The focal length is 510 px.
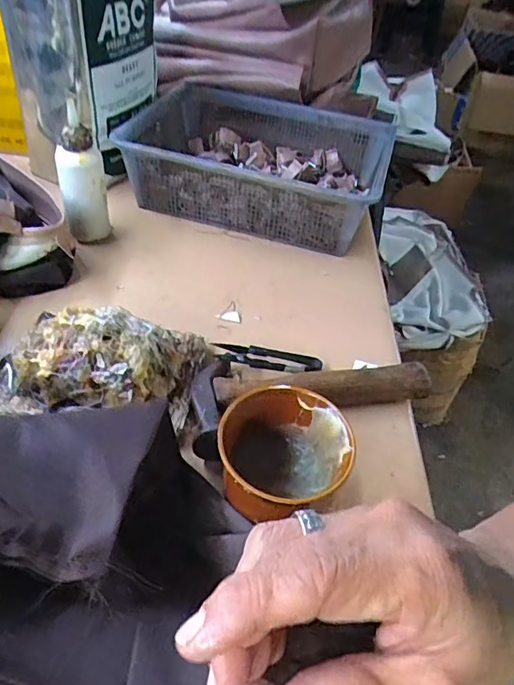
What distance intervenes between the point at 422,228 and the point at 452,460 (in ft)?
2.013

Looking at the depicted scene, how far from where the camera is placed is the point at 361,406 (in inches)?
16.88

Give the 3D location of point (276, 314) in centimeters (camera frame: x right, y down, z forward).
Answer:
(2.0, -2.9, 51.9)

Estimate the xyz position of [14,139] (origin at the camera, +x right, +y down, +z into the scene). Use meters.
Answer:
(-0.326, -0.273, 0.689)

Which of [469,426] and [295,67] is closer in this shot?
[295,67]

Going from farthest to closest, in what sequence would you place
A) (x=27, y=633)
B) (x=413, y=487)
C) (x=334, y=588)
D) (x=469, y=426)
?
(x=469, y=426) > (x=413, y=487) > (x=27, y=633) > (x=334, y=588)

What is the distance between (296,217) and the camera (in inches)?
22.60

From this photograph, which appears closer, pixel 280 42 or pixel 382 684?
pixel 382 684

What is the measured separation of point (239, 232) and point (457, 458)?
3.390 feet

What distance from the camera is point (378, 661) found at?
0.156 meters

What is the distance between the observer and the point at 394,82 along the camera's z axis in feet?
6.245

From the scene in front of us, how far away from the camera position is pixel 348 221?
1.824ft

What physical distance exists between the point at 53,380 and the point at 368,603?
0.303 metres

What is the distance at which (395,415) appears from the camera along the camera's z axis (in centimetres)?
43.2

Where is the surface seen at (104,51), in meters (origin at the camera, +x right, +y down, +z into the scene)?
(-0.168, -0.321, 0.567)

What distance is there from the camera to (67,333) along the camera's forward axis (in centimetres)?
38.5

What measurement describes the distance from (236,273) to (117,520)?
13.00 inches

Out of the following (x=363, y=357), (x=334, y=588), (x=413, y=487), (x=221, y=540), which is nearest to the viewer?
(x=334, y=588)

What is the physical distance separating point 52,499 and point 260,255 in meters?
0.387

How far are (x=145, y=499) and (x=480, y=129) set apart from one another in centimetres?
257.3

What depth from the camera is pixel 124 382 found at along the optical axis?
0.379m

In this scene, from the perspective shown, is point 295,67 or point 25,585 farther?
point 295,67

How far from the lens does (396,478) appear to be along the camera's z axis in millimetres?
382
